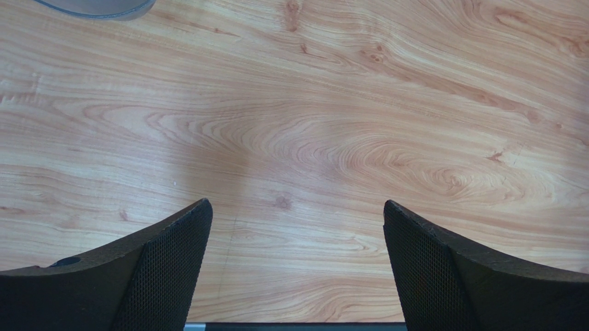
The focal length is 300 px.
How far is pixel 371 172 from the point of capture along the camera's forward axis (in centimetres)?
30.2

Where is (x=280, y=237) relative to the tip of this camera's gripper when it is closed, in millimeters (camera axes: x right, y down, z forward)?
(-17, 45, 129)

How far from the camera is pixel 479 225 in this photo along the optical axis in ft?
1.16

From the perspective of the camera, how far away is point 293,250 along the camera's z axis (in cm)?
28.4

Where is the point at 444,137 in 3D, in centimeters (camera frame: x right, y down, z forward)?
(15.9, -3.4, 32.5)

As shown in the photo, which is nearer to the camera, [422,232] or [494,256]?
[494,256]

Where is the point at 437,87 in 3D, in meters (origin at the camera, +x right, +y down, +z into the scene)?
(0.149, -0.087, 0.317)

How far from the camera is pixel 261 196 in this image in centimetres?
27.0

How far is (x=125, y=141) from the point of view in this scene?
233mm

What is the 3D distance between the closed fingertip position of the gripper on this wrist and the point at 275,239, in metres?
0.14

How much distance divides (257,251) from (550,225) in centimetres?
38.9

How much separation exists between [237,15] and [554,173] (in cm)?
43.0

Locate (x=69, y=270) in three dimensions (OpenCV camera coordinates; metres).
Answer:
(-0.049, 0.022, 0.063)

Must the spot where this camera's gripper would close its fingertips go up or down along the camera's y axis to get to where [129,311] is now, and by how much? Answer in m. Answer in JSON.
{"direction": "down", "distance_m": 0.018}

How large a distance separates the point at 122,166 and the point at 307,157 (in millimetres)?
154

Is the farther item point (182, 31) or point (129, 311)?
point (182, 31)

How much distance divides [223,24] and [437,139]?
9.57 inches

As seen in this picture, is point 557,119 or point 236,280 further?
point 557,119

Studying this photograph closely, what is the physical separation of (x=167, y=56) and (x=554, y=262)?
0.53m

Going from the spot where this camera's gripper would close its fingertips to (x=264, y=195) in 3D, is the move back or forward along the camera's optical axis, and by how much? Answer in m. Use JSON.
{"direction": "forward", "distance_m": 0.121}

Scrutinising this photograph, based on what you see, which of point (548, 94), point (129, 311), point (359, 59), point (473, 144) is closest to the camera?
point (129, 311)

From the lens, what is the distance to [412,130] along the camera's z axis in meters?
0.31

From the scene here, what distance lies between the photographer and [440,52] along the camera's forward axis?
31.3 cm

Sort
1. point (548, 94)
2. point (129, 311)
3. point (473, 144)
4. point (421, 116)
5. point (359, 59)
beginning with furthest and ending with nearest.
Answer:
point (548, 94) → point (473, 144) → point (421, 116) → point (359, 59) → point (129, 311)

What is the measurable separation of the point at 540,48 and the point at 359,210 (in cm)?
30.3

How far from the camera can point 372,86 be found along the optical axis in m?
0.29

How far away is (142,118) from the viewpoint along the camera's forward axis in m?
0.23
